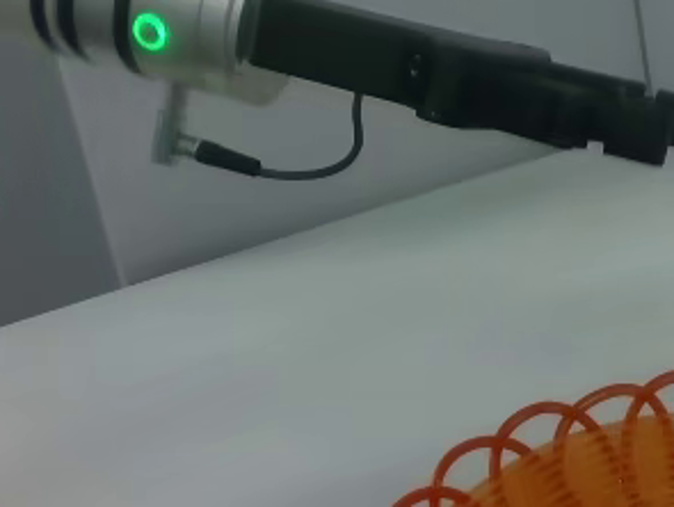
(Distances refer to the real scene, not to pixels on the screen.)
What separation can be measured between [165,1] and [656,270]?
0.351m

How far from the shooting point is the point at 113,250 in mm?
890

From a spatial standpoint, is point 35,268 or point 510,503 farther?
point 35,268

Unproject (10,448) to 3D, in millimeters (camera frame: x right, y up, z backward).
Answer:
(-151, -90, -666)

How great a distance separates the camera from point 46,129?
114.4cm

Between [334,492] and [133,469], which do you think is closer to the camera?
[334,492]

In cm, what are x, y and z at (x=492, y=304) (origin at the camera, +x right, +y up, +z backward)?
(7.9, -2.6, -69.8)

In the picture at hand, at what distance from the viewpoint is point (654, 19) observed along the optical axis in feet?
3.024

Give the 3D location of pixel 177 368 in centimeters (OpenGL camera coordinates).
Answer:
(-8.1, -5.8, -71.5)

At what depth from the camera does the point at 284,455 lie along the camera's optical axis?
59.0 centimetres

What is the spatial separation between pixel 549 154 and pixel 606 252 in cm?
21.9

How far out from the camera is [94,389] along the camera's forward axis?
0.716 meters

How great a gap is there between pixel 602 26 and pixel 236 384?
1.339ft

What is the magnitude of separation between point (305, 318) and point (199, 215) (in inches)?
6.98

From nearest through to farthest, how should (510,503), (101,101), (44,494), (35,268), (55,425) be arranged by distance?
1. (510,503)
2. (44,494)
3. (55,425)
4. (101,101)
5. (35,268)

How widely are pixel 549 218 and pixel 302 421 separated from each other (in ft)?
0.837

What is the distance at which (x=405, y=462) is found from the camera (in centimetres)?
56.0

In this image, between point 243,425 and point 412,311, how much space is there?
12.7 centimetres

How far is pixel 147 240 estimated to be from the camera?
889 mm

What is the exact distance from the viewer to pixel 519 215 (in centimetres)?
82.6

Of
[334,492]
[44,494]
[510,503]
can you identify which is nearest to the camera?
[510,503]

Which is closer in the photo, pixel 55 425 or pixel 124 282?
pixel 55 425

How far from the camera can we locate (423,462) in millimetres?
556
